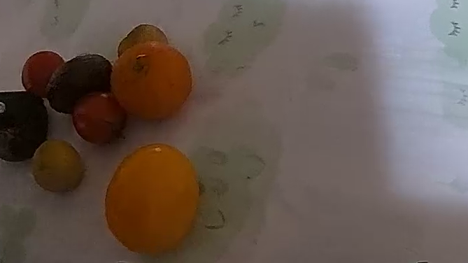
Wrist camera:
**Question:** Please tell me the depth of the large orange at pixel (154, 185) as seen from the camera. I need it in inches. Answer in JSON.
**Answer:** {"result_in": 6.2}

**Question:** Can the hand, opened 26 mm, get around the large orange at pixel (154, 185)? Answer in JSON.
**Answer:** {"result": false}

